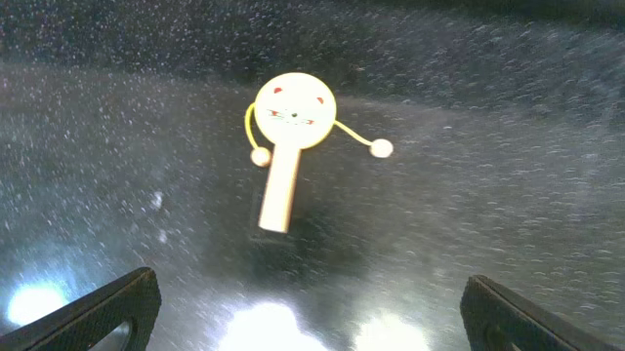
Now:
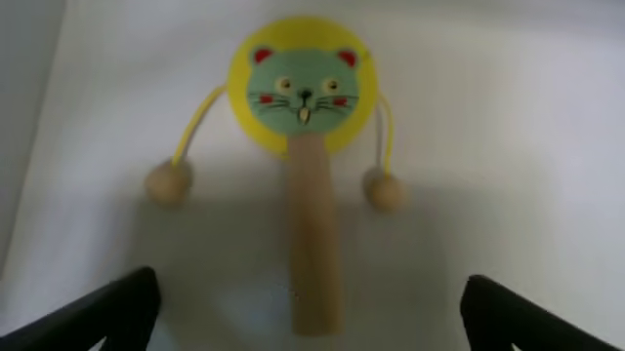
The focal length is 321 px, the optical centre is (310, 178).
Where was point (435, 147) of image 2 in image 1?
out of view
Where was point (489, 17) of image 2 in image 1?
out of view
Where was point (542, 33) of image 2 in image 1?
out of view
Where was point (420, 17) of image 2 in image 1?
out of view
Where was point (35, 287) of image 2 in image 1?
out of view
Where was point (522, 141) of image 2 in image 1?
out of view
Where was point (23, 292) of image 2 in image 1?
out of view
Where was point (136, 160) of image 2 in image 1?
out of view
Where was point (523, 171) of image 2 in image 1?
out of view
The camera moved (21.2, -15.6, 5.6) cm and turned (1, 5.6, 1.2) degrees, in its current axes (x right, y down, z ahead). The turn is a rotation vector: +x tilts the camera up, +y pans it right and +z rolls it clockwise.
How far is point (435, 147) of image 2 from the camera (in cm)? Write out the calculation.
In image 1: out of view, so can't triangulate
Estimated depth ≈ 11.8 cm
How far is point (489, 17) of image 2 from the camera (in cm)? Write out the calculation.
In image 1: out of view, so can't triangulate
Estimated depth ≈ 13.1 cm
